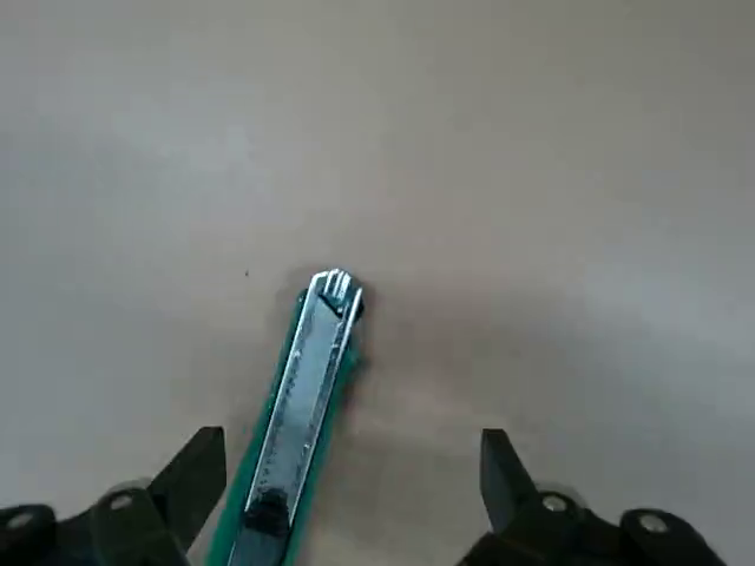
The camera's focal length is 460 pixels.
Q: Quick sanity check: is the utility knife located at [302, 407] closer than 2in to the end effector tips? Return a boolean.
A: true
